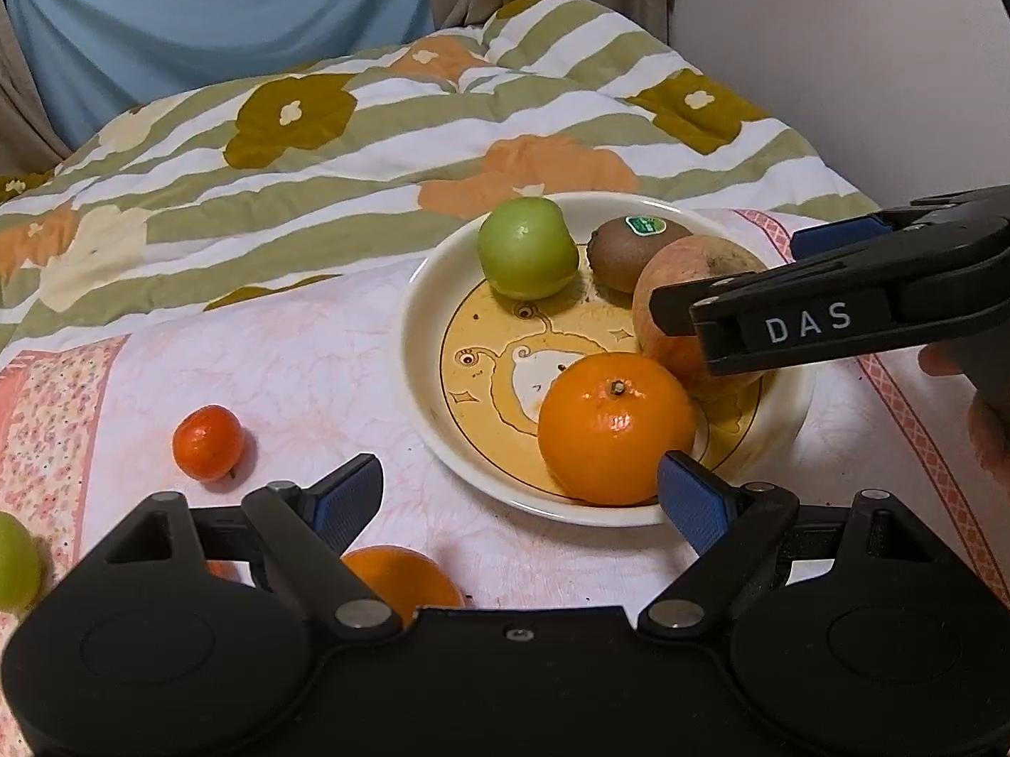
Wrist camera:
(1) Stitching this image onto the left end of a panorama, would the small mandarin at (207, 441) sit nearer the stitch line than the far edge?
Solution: No.
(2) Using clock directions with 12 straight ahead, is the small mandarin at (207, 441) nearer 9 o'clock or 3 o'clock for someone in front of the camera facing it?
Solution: 3 o'clock.
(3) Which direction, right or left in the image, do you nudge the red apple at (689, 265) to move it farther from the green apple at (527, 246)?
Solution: Right.
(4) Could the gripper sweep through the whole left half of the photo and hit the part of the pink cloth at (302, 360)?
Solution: Yes.
